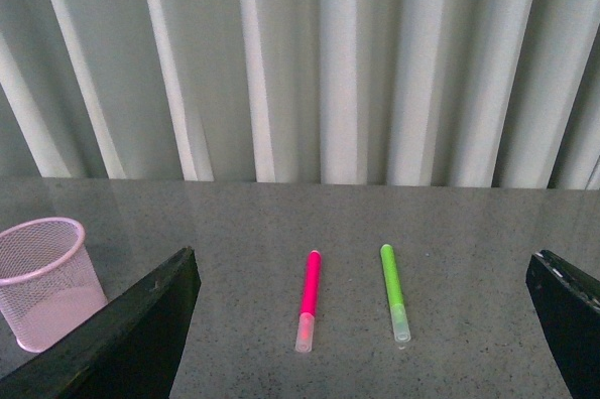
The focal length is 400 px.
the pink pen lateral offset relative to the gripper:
left by 2 cm
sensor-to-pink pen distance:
46 cm
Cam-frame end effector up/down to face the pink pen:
down
